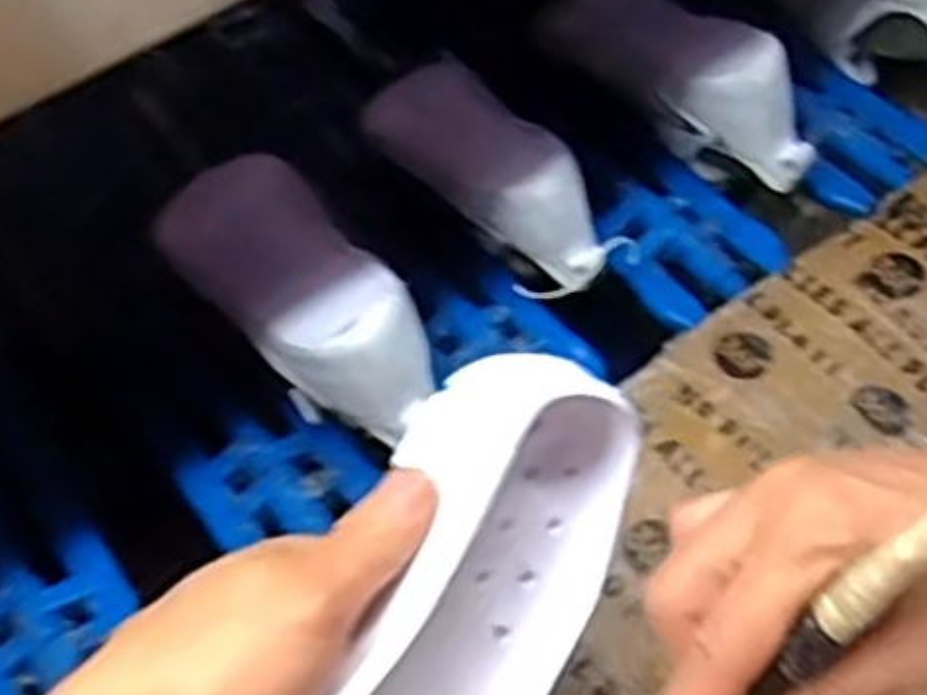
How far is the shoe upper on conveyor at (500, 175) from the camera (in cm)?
74.2
